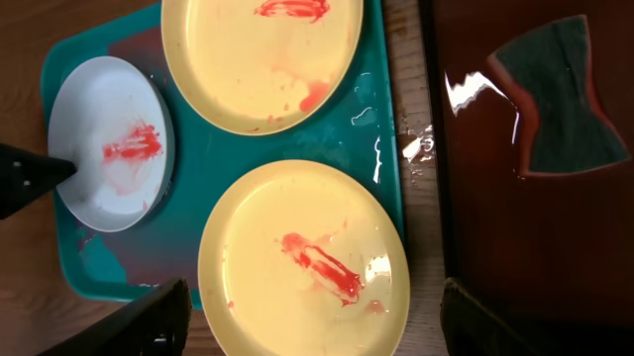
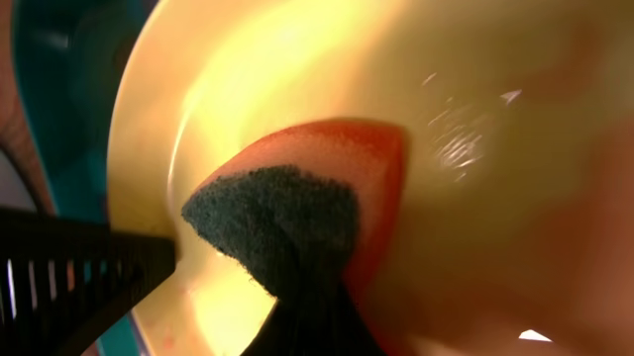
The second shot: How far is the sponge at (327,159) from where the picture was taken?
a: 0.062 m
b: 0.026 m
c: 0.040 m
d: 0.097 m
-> d
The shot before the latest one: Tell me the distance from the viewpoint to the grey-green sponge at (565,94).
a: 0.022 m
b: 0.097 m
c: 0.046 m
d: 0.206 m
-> d
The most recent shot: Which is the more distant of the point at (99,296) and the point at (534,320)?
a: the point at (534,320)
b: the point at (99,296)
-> b
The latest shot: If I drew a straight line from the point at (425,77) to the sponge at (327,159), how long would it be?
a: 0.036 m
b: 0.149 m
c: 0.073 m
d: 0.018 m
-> a
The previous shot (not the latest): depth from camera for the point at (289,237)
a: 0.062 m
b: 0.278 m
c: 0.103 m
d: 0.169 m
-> b
